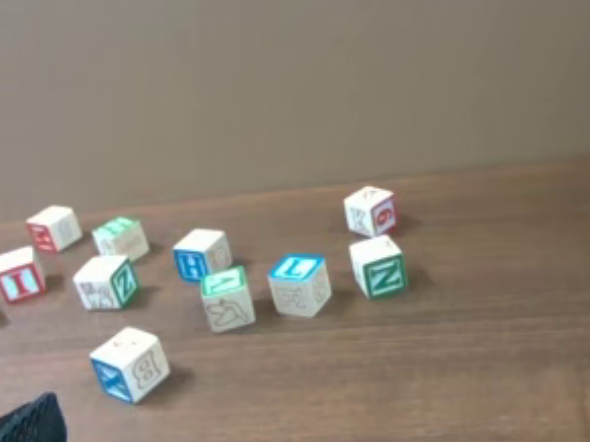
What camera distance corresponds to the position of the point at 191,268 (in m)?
0.522

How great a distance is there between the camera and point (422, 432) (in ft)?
1.106

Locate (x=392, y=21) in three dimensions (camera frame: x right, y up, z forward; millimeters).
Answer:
(86, 175, 564)

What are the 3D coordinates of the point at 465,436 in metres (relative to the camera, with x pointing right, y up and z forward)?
(0.086, -0.109, 0.327)

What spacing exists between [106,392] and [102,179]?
310 millimetres

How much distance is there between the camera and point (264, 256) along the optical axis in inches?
21.31

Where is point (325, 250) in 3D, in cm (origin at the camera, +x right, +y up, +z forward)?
(2.6, -2.3, 53.0)

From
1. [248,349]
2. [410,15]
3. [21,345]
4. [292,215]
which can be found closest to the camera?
[248,349]

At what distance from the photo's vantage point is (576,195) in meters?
0.520

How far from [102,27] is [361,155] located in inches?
10.33

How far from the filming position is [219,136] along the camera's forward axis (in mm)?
646

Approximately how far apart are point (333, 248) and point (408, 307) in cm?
11.0

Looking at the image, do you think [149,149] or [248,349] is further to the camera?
[149,149]

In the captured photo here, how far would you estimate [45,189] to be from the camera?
707 millimetres

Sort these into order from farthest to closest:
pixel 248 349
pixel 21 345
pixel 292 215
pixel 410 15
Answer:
pixel 292 215, pixel 410 15, pixel 21 345, pixel 248 349

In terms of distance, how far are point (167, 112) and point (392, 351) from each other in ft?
1.158

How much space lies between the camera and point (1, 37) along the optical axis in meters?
0.634

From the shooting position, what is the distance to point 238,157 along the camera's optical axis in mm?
654

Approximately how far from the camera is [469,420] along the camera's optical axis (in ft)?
1.102

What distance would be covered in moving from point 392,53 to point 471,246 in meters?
0.198

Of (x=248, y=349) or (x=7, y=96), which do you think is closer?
(x=248, y=349)

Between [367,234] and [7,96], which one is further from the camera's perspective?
[7,96]

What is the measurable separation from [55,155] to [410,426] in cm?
48.4
